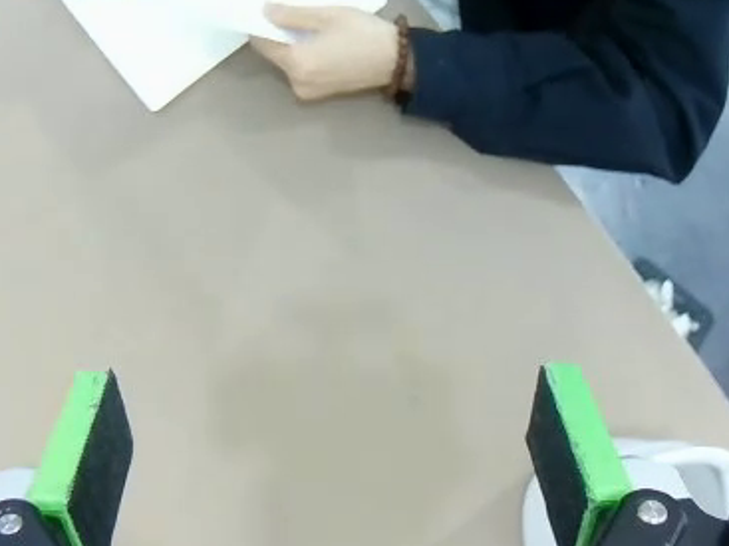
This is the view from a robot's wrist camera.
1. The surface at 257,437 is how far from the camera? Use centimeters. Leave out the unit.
52.4
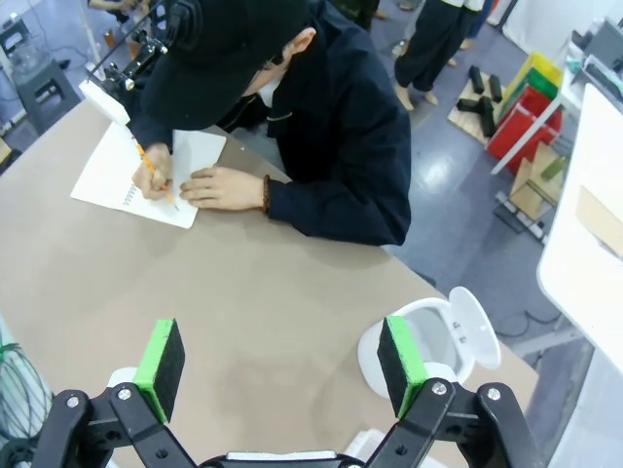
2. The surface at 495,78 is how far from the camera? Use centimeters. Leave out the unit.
219.9
